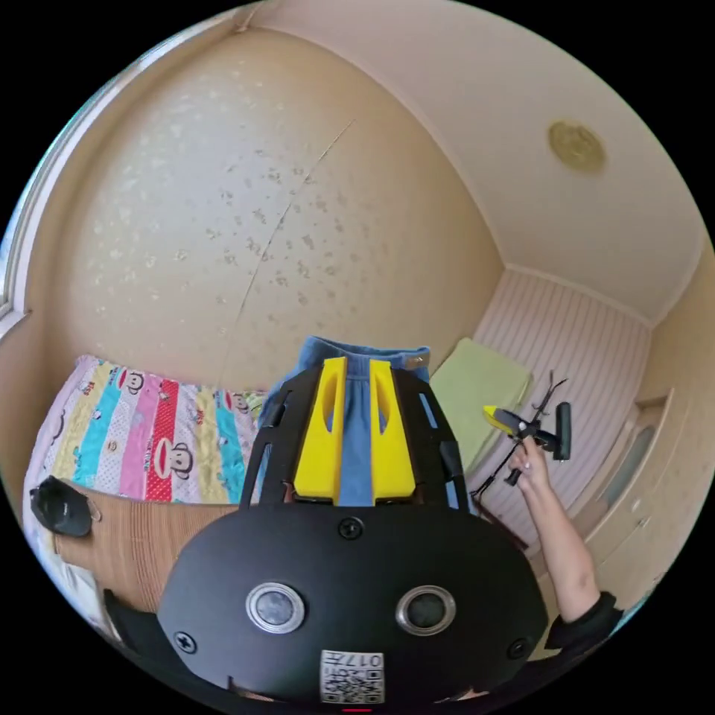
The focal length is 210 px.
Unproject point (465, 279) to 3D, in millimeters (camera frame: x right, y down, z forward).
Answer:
(1085, -875, 1886)

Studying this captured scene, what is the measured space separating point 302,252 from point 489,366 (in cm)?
205.0

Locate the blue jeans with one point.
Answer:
[356, 439]

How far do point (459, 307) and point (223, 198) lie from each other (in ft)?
7.149

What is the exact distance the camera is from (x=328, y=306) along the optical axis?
1.339 metres

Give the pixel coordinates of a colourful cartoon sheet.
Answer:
[148,439]

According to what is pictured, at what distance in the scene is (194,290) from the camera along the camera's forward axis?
877 millimetres

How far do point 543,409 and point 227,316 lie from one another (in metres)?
2.809

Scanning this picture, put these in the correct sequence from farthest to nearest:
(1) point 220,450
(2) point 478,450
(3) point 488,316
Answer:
(3) point 488,316, (2) point 478,450, (1) point 220,450

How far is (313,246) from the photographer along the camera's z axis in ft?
3.616

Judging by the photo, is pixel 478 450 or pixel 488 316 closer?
pixel 478 450

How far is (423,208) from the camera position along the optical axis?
1306mm

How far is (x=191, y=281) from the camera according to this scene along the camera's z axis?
848 mm

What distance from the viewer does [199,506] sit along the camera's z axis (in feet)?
1.744

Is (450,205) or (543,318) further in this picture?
(543,318)

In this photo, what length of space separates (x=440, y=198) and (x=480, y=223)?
26.53 inches

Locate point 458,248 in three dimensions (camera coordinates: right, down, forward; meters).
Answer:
(0.918, -1.086, 1.653)

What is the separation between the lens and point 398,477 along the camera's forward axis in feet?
0.217

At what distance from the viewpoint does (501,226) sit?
1.665m
